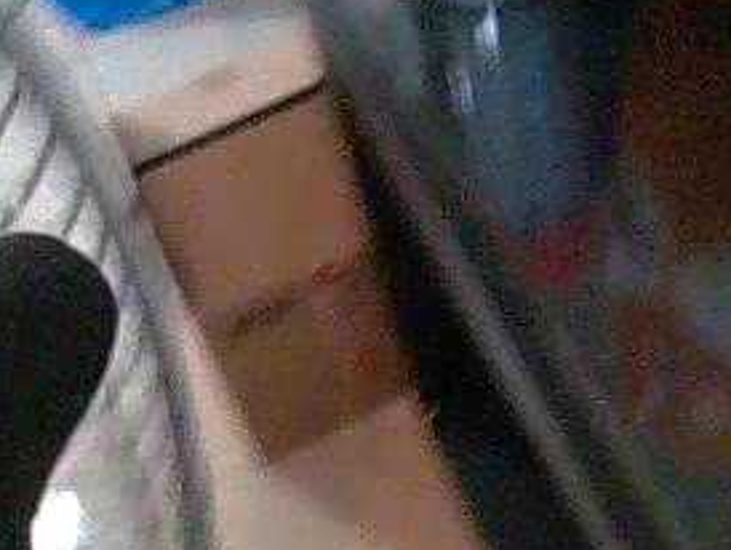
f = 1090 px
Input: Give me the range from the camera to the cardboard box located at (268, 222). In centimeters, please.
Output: roughly 86.0 centimeters
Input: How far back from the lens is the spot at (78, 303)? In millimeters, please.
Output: roughly 100 millimeters
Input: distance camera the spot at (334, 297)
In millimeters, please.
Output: roughly 928 millimeters
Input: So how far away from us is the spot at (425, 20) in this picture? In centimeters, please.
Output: roughly 53.1 centimeters
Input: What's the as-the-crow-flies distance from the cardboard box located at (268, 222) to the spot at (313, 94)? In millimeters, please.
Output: roughly 118 millimeters
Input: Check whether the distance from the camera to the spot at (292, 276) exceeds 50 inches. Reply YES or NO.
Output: NO
